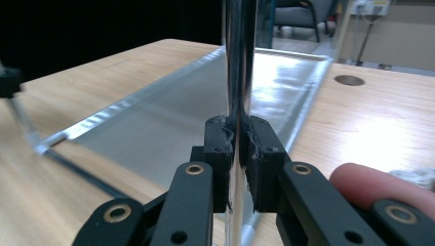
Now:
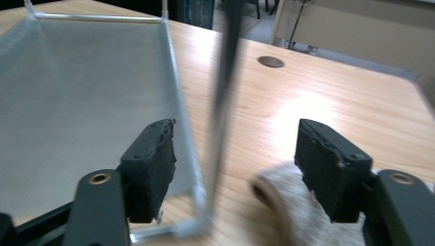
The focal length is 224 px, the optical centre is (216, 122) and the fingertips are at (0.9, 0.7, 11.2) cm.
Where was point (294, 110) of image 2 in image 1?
[384, 125]
